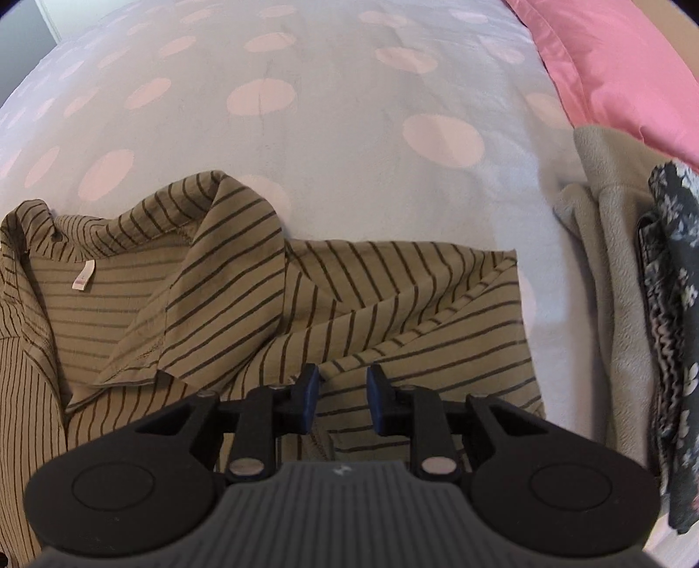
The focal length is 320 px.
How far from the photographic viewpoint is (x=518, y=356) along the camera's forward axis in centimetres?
15.6

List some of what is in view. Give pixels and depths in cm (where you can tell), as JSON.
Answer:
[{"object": "dotted bedcover", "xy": [328, 109], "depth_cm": 26.4}, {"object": "pink pillow", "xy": [612, 65]}]

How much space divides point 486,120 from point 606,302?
0.202 meters

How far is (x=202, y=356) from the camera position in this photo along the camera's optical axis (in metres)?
0.173

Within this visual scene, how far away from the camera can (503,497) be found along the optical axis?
4.7cm

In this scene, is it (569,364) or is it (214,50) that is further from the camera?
(214,50)

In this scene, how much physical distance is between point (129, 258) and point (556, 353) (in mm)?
314

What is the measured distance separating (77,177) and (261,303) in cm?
29.1

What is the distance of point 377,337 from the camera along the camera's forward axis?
0.591ft

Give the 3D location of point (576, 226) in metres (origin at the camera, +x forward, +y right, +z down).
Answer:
(0.201, 0.180, -0.054)

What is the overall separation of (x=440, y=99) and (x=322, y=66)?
13.5 cm

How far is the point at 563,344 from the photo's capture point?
186 millimetres

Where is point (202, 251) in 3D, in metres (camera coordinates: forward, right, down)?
(0.175, -0.082, -0.026)

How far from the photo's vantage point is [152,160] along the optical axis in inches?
9.86

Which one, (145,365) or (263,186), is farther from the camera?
(263,186)

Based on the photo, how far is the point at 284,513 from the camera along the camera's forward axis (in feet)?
0.151

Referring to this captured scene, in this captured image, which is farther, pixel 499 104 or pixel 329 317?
pixel 499 104

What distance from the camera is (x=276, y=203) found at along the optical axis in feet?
0.745
